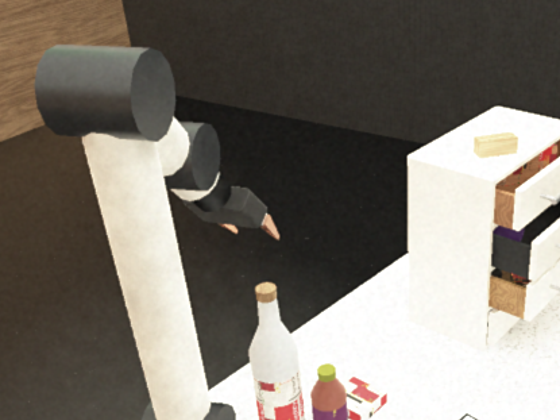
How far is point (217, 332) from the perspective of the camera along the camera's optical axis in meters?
2.753

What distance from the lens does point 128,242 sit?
3.104ft

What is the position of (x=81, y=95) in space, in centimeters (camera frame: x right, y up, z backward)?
(-20.9, 12.2, -85.1)

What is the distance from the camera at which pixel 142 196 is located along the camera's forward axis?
36.27 inches

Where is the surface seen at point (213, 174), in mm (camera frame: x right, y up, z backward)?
(-100, 54, -1194)

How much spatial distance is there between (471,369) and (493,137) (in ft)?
1.426

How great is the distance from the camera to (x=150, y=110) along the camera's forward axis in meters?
0.873

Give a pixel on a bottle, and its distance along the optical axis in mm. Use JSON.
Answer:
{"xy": [277, 377], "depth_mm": 1142}

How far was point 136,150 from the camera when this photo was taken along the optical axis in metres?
0.897

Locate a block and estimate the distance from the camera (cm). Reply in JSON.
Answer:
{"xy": [495, 145], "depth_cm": 129.7}

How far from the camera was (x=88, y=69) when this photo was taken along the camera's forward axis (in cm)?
85.0

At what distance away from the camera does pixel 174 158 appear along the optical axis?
3.545 ft

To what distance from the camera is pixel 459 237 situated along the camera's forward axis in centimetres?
131.9
